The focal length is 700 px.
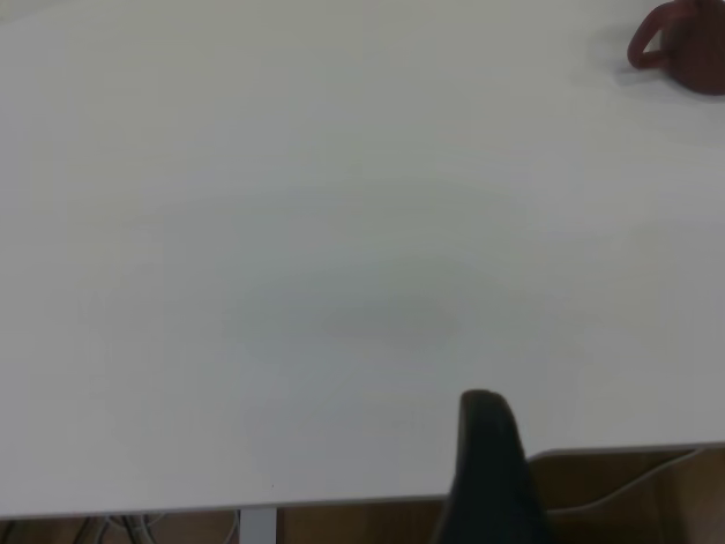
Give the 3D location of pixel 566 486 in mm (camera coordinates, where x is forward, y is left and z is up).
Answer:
(1341, -386, -408)

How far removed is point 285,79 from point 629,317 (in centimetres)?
33.9

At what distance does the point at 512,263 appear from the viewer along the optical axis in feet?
1.711

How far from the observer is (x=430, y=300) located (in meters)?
0.513

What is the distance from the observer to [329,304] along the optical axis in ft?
1.696

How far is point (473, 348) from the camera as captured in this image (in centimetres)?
49.6

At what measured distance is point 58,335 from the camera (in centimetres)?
52.0

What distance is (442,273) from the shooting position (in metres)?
0.522

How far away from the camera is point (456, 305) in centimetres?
51.0

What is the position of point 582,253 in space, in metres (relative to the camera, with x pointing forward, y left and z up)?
(0.521, -0.162, 0.014)

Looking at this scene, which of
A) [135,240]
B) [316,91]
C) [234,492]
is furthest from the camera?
[316,91]

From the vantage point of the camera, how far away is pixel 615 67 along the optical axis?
592 millimetres

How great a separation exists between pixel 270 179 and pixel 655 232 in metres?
0.296

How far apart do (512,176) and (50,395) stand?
0.376 meters

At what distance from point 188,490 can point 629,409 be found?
296 millimetres

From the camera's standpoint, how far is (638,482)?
1.335 meters

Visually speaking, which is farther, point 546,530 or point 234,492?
point 234,492

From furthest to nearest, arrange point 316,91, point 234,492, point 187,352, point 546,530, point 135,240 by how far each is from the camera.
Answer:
point 316,91 > point 135,240 > point 187,352 > point 234,492 > point 546,530

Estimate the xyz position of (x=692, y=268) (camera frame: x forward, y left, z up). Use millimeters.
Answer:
(511, -237, 2)

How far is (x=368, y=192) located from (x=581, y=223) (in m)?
0.163

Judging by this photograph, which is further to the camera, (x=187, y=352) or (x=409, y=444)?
(x=187, y=352)

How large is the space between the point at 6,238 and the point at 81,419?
166 millimetres
